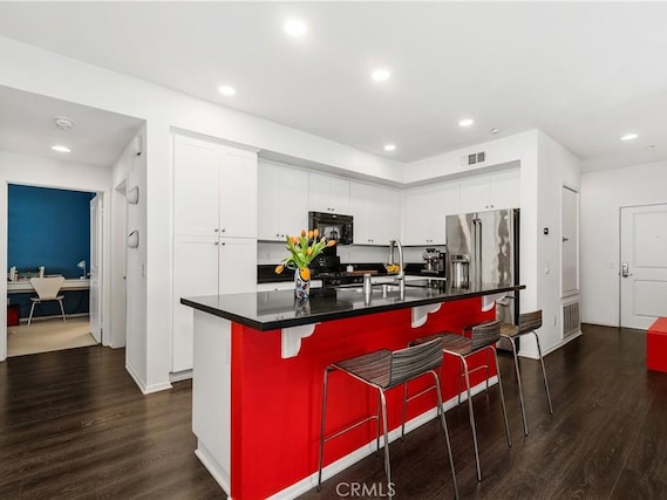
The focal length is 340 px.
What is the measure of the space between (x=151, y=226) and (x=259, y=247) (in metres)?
1.76

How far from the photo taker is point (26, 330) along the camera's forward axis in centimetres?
544

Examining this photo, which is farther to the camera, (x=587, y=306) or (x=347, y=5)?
(x=587, y=306)

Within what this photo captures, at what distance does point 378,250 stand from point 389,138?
88.2 inches

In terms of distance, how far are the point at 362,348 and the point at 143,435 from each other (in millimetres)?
1589

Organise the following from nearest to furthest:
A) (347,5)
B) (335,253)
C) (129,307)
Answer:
(347,5)
(129,307)
(335,253)

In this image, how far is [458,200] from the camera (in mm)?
5193

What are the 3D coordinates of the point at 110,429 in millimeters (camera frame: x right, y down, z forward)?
(-1531, 1234, 2398)

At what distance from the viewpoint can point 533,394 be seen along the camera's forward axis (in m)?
2.97

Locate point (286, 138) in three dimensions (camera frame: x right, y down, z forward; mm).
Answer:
(-543, -1296, 4017)

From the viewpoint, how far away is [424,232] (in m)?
5.64

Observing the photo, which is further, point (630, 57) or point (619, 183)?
point (619, 183)

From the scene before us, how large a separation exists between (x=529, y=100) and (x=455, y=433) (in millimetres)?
3047

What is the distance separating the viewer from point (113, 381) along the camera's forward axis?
3321 mm

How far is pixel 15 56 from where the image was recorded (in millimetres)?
2457

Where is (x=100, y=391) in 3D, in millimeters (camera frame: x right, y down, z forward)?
(-2053, 1249, 3071)

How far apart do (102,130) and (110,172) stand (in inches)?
66.7

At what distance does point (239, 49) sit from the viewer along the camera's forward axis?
2.51 m

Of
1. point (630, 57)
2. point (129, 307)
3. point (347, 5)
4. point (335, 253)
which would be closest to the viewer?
point (347, 5)

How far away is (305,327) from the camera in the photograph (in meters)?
1.73

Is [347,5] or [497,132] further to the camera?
[497,132]

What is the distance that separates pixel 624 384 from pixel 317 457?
10.3ft

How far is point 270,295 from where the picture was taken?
2312 mm
